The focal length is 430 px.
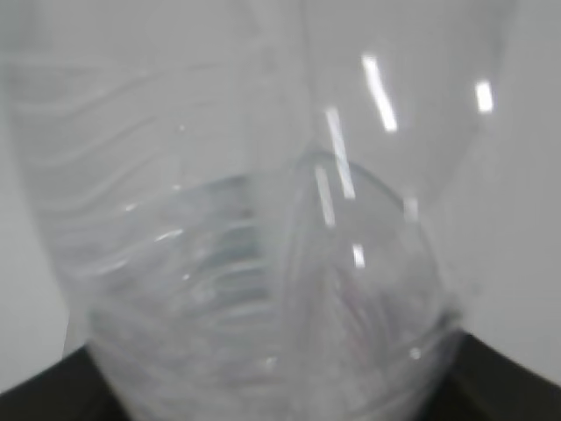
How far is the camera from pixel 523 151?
33.9 centimetres

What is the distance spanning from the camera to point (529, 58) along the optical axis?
34.0cm

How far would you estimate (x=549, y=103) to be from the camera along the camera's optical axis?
335 millimetres

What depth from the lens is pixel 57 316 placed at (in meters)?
0.430

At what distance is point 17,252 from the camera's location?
1.262ft

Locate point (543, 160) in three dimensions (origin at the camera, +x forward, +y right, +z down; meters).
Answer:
(0.335, 0.201, -0.026)

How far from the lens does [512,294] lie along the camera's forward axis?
339 mm

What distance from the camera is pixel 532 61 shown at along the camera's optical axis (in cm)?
34.0

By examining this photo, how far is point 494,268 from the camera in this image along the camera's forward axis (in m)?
0.344

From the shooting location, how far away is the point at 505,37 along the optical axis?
350mm

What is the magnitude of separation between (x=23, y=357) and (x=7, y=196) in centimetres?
14.2

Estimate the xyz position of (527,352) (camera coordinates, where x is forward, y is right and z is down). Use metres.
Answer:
(0.336, 0.190, 0.122)

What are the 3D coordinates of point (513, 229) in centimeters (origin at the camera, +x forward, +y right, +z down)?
(33.9, 18.0, 2.7)
